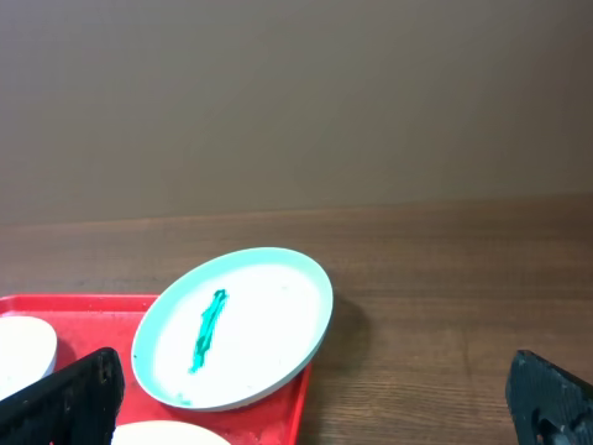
Point (242, 355) is at a depth of three hundred forty-five millimetres.
Point (25, 406) is at a depth of sixty-seven millimetres.
Point (371, 90) is at a depth of five hundred forty-eight millimetres.
Point (77, 45) is at a depth of five hundred eighty-six millimetres.
